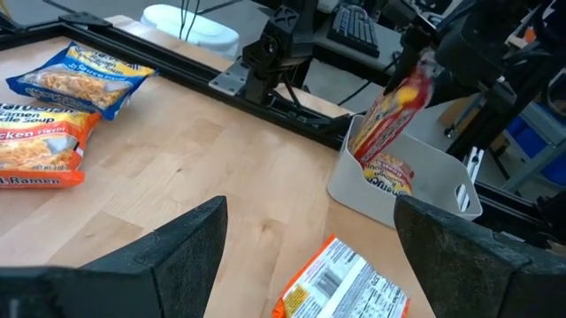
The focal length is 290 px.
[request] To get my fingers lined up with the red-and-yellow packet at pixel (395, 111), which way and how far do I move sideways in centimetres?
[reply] 12.4 centimeters right
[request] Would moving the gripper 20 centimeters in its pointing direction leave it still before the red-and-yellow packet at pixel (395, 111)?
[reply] Yes
